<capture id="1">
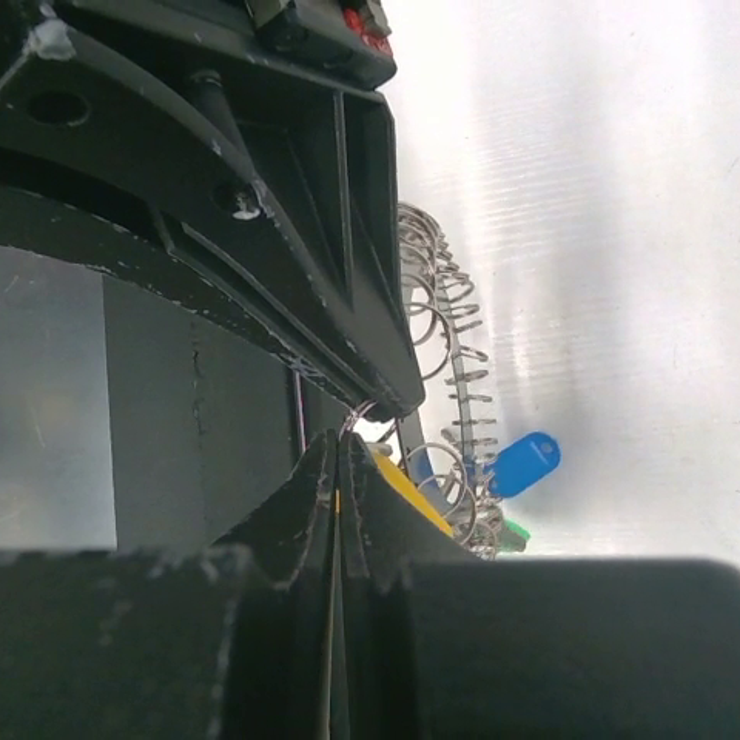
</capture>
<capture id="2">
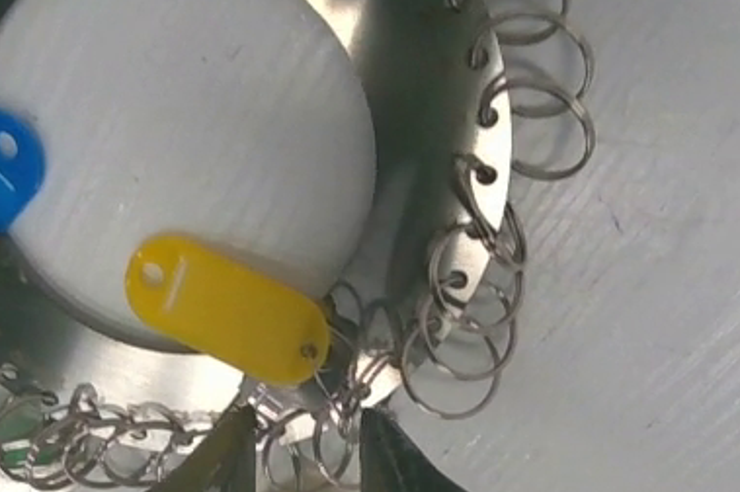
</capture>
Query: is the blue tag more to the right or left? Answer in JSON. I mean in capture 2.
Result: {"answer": "left"}
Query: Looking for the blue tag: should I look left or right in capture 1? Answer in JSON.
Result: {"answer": "right"}
